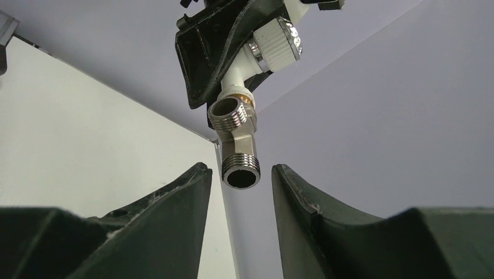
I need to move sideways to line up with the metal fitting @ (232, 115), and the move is 0.005 metres to the left.
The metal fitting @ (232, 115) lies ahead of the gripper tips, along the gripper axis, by 0.024 metres.
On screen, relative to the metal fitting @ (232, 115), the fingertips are lower.
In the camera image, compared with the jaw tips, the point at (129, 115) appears higher.
